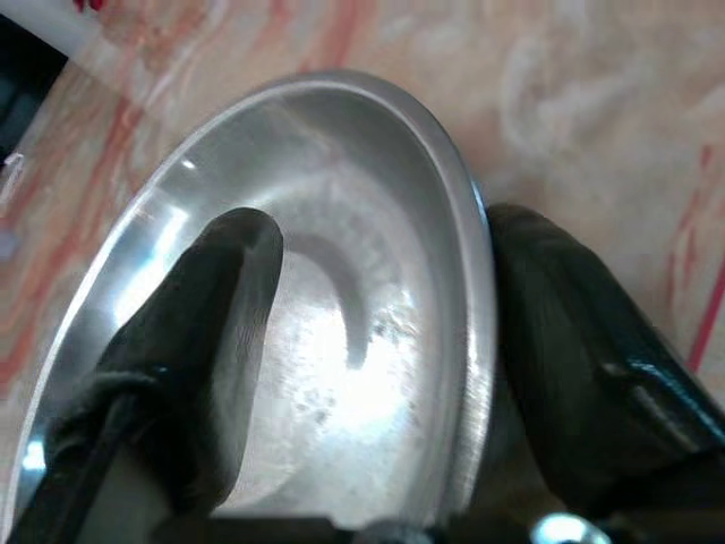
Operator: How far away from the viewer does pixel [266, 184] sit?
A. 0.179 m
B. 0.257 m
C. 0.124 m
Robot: A
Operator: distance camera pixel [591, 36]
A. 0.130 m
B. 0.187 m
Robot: A
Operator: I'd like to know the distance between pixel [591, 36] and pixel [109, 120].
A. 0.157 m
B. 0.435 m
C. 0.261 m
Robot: B
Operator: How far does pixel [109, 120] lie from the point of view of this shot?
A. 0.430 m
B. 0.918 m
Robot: A
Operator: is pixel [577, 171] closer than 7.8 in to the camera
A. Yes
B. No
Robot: A
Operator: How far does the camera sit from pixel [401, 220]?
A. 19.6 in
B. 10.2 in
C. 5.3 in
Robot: C
